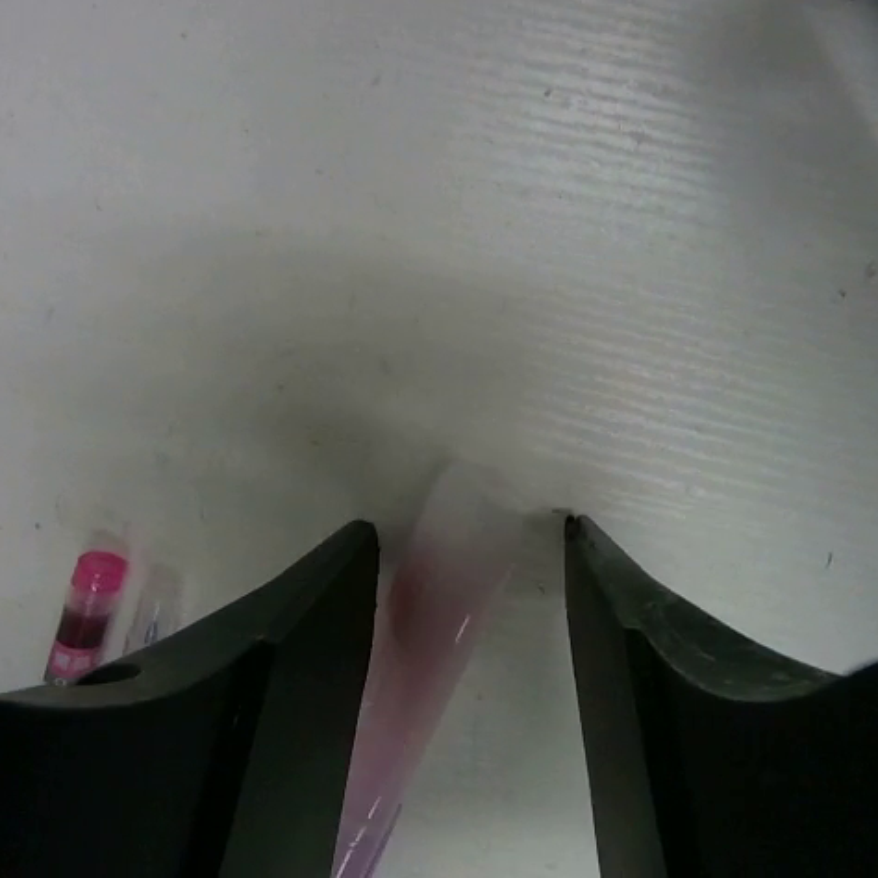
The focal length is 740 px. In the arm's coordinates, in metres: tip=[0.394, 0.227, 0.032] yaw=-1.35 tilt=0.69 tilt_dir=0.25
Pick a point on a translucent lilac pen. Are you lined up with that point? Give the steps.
Translucent lilac pen: pixel (439, 621)
Going straight down, the gripper lands at: (471, 529)
Offset right in the image ≈ -0.007 m
Offset up in the image ≈ -0.021 m
Image right, in the arm's axes = (cos(yaw), sin(yaw)) = (cos(-1.35), sin(-1.35)) = (0.219, -0.976)
Image up, in the arm's axes = (-sin(yaw), cos(yaw)) = (0.976, 0.219)
Move = offset right · image right + offset up · image up = -0.007 · (0.219, -0.976) + (-0.021) · (0.976, 0.219) = (-0.022, 0.002) m
Target = tip + move = (0.394, 0.227) + (-0.022, 0.002) = (0.372, 0.229) m
Distance to move = √((-0.022)² + 0.002²) = 0.022 m
Lined up (within 0.02 m)? 0.022 ≥ 0.02, so no
